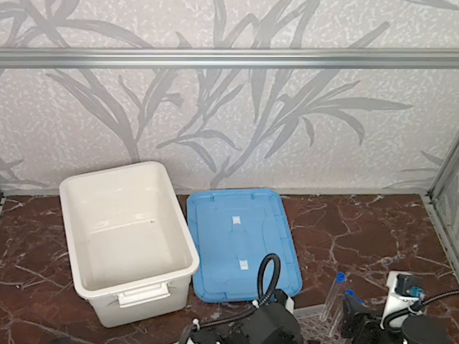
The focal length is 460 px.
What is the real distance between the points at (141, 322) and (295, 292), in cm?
34.5
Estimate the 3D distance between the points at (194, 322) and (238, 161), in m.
0.65
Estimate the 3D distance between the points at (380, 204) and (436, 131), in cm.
21.9
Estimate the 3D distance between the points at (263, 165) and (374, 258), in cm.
36.5
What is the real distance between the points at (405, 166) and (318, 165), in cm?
23.2
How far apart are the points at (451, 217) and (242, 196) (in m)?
0.56
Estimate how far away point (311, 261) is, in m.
1.10
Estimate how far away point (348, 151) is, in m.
1.19
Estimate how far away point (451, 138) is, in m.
1.16
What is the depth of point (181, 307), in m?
1.00
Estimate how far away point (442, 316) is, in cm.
101.0
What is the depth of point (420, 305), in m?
0.68
